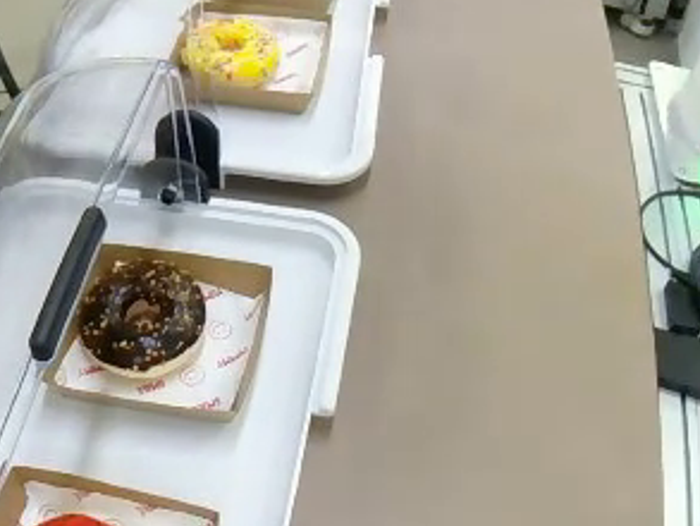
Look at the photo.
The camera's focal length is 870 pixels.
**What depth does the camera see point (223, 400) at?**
Point (223, 400) sits about 59.2 centimeters away.

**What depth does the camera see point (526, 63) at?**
Point (526, 63) sits about 89.5 centimeters away.

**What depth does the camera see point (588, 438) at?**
Point (588, 438) sits about 61.1 centimeters away.

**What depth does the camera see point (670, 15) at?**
Point (670, 15) sits about 251.1 centimeters away.

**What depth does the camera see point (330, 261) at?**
Point (330, 261) sits about 67.1 centimeters away.

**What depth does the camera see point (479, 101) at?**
Point (479, 101) sits about 84.3 centimeters away.

